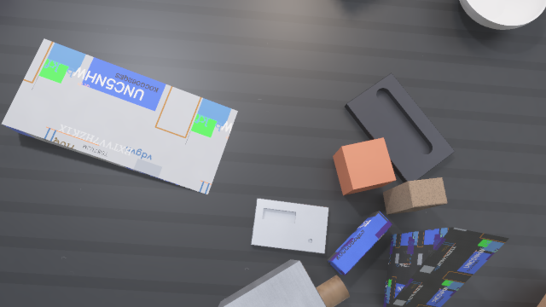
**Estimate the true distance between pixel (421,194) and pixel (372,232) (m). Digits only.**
0.065

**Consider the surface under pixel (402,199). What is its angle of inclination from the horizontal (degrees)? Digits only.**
90

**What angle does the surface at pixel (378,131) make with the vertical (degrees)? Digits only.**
90

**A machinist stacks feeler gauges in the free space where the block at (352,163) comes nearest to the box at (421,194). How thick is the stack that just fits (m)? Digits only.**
0.006

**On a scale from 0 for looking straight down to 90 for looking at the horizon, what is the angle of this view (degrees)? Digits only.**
14

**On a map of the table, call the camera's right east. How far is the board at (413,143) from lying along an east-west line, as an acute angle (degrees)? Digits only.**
54

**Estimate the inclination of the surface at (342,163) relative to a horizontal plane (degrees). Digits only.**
89

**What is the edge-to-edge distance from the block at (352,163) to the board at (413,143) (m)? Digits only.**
0.005

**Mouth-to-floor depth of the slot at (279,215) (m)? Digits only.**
0.006

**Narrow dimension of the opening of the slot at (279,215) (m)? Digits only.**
0.011

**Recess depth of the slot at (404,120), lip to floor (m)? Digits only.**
0.008

